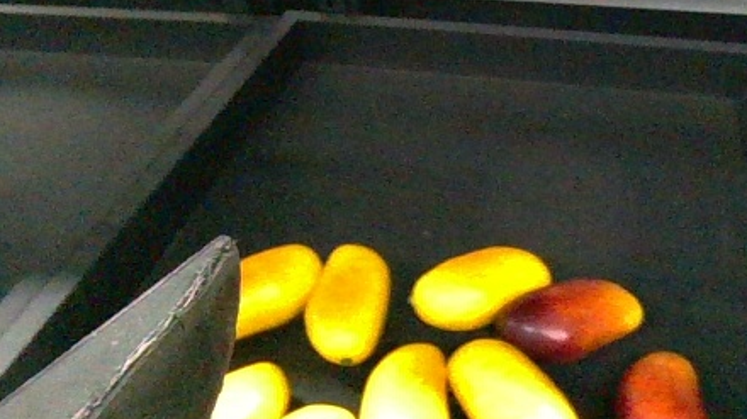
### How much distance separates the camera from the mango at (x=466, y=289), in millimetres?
543 mm

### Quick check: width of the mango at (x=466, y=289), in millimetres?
56 mm

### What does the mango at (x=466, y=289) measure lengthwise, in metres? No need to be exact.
0.11 m

